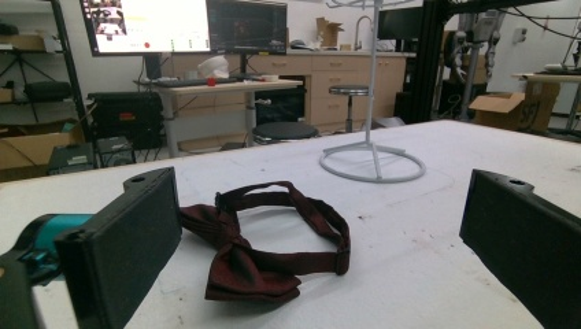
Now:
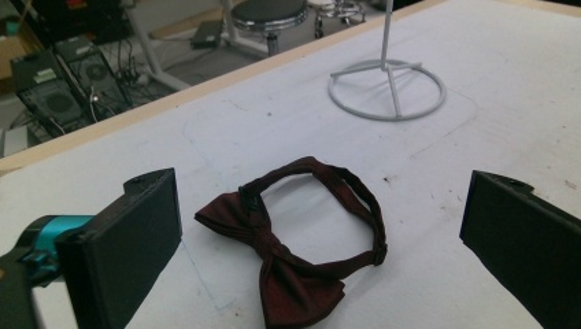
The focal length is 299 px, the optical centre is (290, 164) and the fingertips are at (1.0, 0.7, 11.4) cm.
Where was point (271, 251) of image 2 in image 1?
[232, 241]
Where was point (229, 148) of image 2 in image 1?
[219, 186]
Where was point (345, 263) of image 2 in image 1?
[304, 259]
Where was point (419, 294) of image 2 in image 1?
[381, 302]
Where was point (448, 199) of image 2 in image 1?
[420, 236]
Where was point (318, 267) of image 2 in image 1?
[275, 256]
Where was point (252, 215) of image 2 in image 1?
[222, 214]
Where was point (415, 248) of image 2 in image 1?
[382, 267]
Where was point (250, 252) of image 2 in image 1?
[211, 252]
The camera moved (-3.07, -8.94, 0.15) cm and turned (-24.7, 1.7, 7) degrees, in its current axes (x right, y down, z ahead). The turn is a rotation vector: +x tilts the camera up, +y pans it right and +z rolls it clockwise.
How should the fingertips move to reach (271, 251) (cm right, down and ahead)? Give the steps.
In image 1: (232, 241)
Lens distortion: small
Corrected for the turn = (232, 241) rotated by (24.7, -1.7, -7) degrees = (226, 117)
Disparity in y = 117 - 251 = -134 px
Pixels from centre = 117 - 164 = -47 px
Depth = (focal length * move down - pixels from centre * move ahead) / disparity = (299 * (-8.94) - (-47) * 0.15) / (-134) = (-2673.06 - (-7.05)) / (-134) = -2666.01 / (-134) = 19.9 cm
Right of the camera = (x - centre x) * depth / focal length = (271 - 290) * 19.9 / 299 = -1.3 cm
Down from the camera = (y - centre y) * depth / focal length = (251 - 164) * 19.9 / 299 = 5.8 cm
Offset = (right, down, depth) - fingertips = (-1.3, 5.8, 19.9) - (1.0, 0.7, 11.4) = (-2.3, 5.1, 8.5) cm
Is that point where the fingertips would close? no
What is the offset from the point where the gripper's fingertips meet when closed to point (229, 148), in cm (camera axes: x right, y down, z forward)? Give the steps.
In image 1: (219, 186)
Lens distortion: small
Corrected for the turn = (219, 186) rotated by (24.7, -1.7, -7) degrees = (200, 62)
Disparity in y = 62 - 148 = -86 px
Pixels from centre = 62 - 164 = -102 px
Depth = (focal length * move down - pixels from centre * move ahead) / disparity = (299 * (-8.94) - (-102) * 0.15) / (-86) = (-2673.06 - (-15.3)) / (-86) = -2657.76 / (-86) = 30.9 cm
Right of the camera = (x - centre x) * depth / focal length = (229 - 290) * 30.9 / 299 = -6.3 cm
Down from the camera = (y - centre y) * depth / focal length = (148 - 164) * 30.9 / 299 = -1.7 cm
Offset = (right, down, depth) - fingertips = (-6.3, -1.7, 30.9) - (1.0, 0.7, 11.4) = (-7.3, -2.4, 19.5) cm
Is that point where the fingertips would close? no
